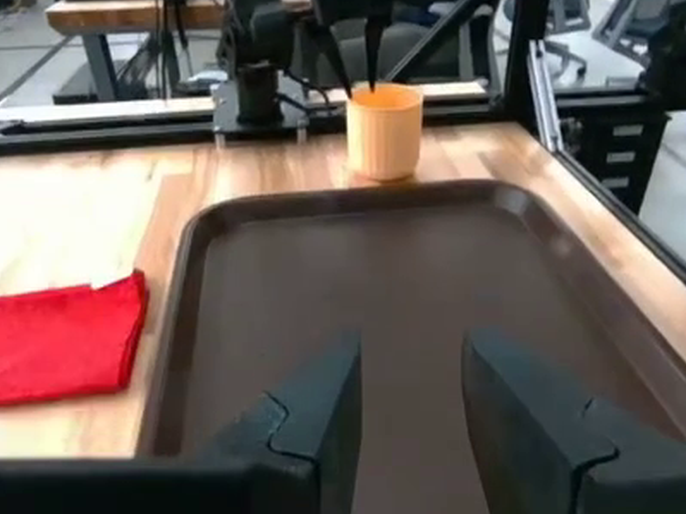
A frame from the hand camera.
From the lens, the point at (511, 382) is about 7.9 cm away.
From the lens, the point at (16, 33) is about 442.1 cm away.
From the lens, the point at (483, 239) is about 53.2 cm away.
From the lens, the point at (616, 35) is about 285.5 cm away.
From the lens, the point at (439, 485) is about 32.0 cm away.
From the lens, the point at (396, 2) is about 56.6 cm away.
